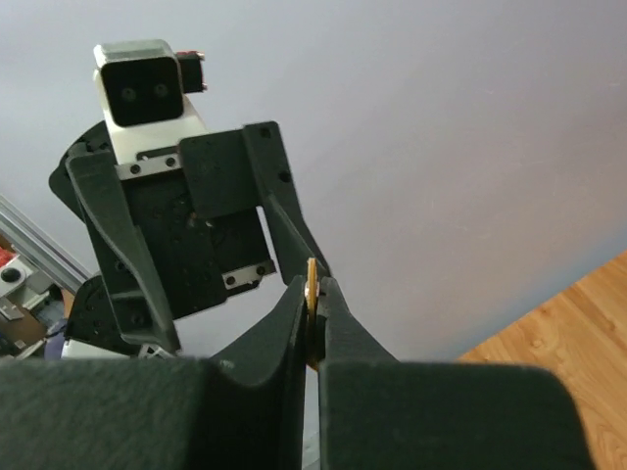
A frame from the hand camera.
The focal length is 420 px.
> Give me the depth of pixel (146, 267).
The depth is 19.1 cm.
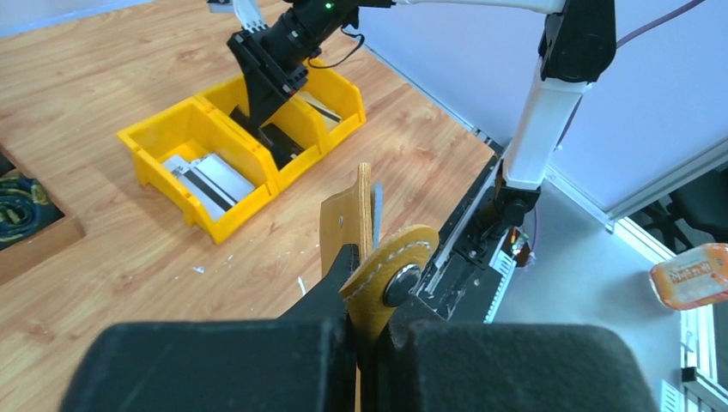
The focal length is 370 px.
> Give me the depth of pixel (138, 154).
The depth is 45.3 cm.
